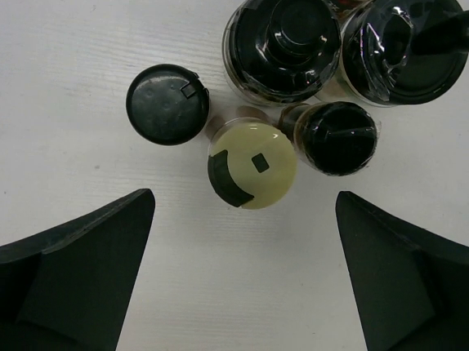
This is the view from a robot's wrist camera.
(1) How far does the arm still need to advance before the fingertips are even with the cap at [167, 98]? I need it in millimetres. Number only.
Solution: 41
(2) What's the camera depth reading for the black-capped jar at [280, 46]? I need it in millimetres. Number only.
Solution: 130
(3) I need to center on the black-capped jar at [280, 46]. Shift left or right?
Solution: right
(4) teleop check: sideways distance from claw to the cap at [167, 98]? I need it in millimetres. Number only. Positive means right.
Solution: -38
